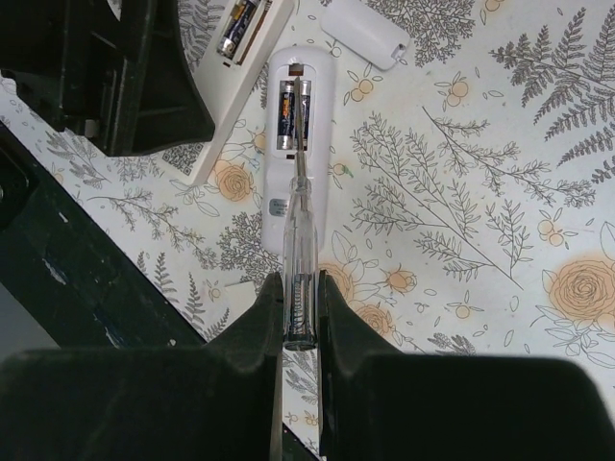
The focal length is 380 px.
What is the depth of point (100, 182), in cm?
31.8
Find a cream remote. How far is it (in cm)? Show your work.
Location: (308, 62)
Edge pixels: (267, 148), (329, 152)
Apparent size = sqrt((329 - 267)**2 + (152 - 148)**2) = 62 px
Real size ~ 4.3 cm
Depth = focal length * real size / apparent size = 380 * 4.3 / 62 = 26.4 cm
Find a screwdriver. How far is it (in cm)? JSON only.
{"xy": [300, 230], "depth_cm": 14.0}
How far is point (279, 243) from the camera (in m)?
0.266
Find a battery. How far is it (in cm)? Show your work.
Location: (286, 85)
Edge pixels: (285, 149), (287, 81)
Apparent size = sqrt((287 - 285)**2 + (149 - 81)**2) = 68 px
Real size ~ 4.4 cm
Depth = focal length * real size / apparent size = 380 * 4.4 / 68 = 24.6 cm
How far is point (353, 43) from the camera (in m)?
0.249
